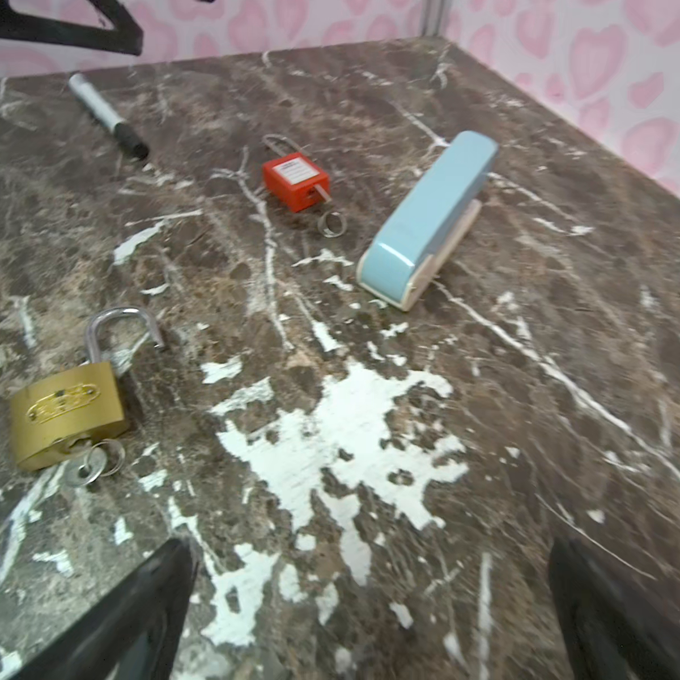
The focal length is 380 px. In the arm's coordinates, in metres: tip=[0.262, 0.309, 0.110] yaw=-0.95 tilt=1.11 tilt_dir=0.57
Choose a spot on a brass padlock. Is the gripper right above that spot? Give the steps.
Brass padlock: pixel (68, 412)
Spot straight below the gripper: (343, 600)
Gap right in the image ~ -0.144 m
Gap up in the image ~ 0.074 m
Image right, in the arm's axes = (cos(yaw), sin(yaw)) = (cos(-0.95), sin(-0.95)) = (0.582, -0.813)
Image up, in the arm's axes = (-sin(yaw), cos(yaw)) = (0.813, 0.582)
Move = gap right * image right + gap up * image up = -0.144 * (0.582, -0.813) + 0.074 * (0.813, 0.582) = (-0.024, 0.160) m
New position = tip + move = (0.262, 0.309) + (-0.024, 0.160) = (0.238, 0.469) m
Length of the move = sqrt((-0.024)**2 + 0.160**2) = 0.162 m
Lined up (within 0.02 m)? 0.162 >= 0.02, so no
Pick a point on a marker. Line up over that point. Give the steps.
Marker: pixel (107, 117)
Spot straight below the gripper: (343, 600)
Gap right in the image ~ -0.230 m
Gap up in the image ~ 0.350 m
Image right, in the arm's axes = (cos(yaw), sin(yaw)) = (cos(-0.95), sin(-0.95)) = (0.582, -0.813)
Image up, in the arm's axes = (-sin(yaw), cos(yaw)) = (0.813, 0.582)
Move = gap right * image right + gap up * image up = -0.230 * (0.582, -0.813) + 0.350 * (0.813, 0.582) = (0.151, 0.391) m
New position = tip + move = (0.262, 0.309) + (0.151, 0.391) = (0.413, 0.700) m
Length of the move = sqrt(0.151**2 + 0.391**2) = 0.419 m
Lined up already (within 0.02 m)? 0.419 >= 0.02, so no
